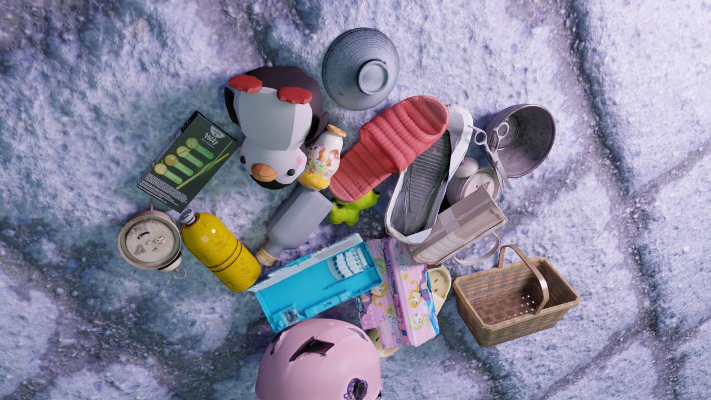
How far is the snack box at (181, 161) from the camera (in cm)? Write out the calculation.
Edges: (218, 126), (156, 199)
Physical span across the line of sight ≈ 15.1 cm
Span in the image = √((218 - 156)² + (199 - 126)²) = 96 px
Focal length ≈ 510 px
Distance from the camera = focal length × physical span / span in the image = 510 × 15.1 / 96 = 80.2 cm
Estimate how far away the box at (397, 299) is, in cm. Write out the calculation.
Edges: (384, 238), (406, 344)
Physical span across the line of sight ≈ 21.4 cm
Span in the image = √((406 - 384)² + (344 - 238)²) = 108 px
Distance from the camera = focal length × physical span / span in the image = 510 × 21.4 / 108 = 101.1 cm
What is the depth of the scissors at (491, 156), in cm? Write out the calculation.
Edges: (476, 126), (509, 188)
Physical span across the line of sight ≈ 12.7 cm
Span in the image = √((509 - 476)² + (188 - 126)²) = 70 px
Distance from the camera = focal length × physical span / span in the image = 510 × 12.7 / 70 = 92.5 cm
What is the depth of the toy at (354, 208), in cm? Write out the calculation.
Edges: (328, 214), (376, 203)
Physical span across the line of sight ≈ 9.0 cm
Span in the image = √((376 - 328)² + (214 - 203)²) = 49 px
Distance from the camera = focal length × physical span / span in the image = 510 × 9.0 / 49 = 93.7 cm
